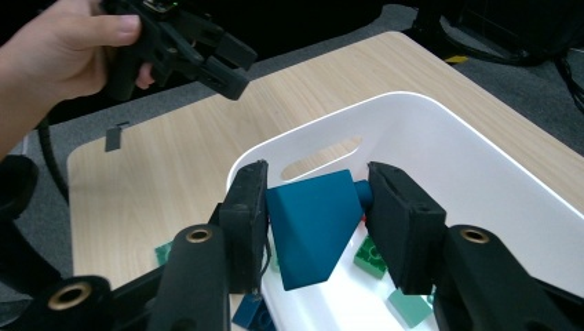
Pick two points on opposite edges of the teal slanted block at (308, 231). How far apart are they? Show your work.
Real size ~ 2.7 cm
Endpoints: (275, 240), (360, 219)
Apparent size = sqrt((360 - 275)**2 + (240 - 219)**2) = 88 px
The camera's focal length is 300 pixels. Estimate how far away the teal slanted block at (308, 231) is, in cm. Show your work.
Distance from the camera = focal length * real size / apparent size = 300 * 2.7 / 88 = 9.2 cm
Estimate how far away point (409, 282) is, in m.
0.073
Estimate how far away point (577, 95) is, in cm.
129.1
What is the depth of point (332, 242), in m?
0.088
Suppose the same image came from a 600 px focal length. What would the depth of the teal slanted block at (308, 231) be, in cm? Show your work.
Distance from the camera = focal length * real size / apparent size = 600 * 2.7 / 88 = 18.4 cm
